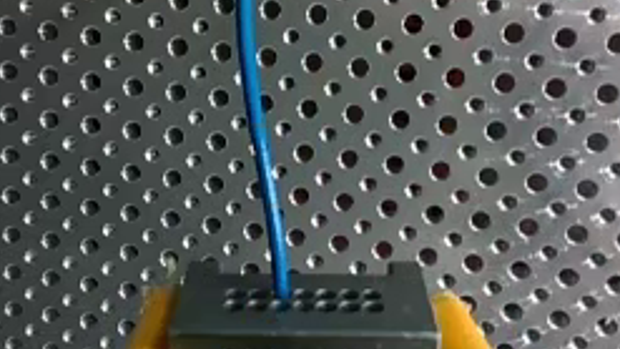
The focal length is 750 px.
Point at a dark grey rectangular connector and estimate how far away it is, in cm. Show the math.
Location: (332, 340)
Edges: (171, 327), (435, 327)
Span in pixels = 435 − 171 = 264 px
True span ≈ 4.0 cm
Depth = focal length × true span / span in pixels = 750 × 4.0 / 264 = 11.4 cm
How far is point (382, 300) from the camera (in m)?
0.12
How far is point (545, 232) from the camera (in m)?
0.33
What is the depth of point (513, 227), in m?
0.33
